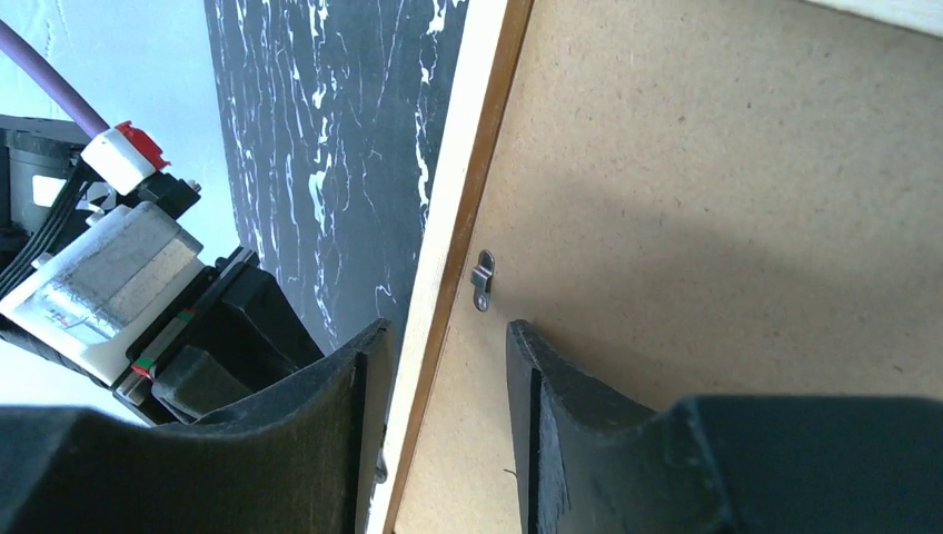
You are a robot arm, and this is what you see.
TCP lateral offset to the small metal turn clip near [480, 279]: 0.4in right
gripper tip distance to the back board near [724, 223]: 3.3in
the small metal turn clip near [480, 279] approach-axis distance ahead of gripper: 0.9in
the rail near [456, 223] distance along gripper axis: 1.4in
the rail near [456, 223] lateral displacement relative to the gripper: 0.1in right
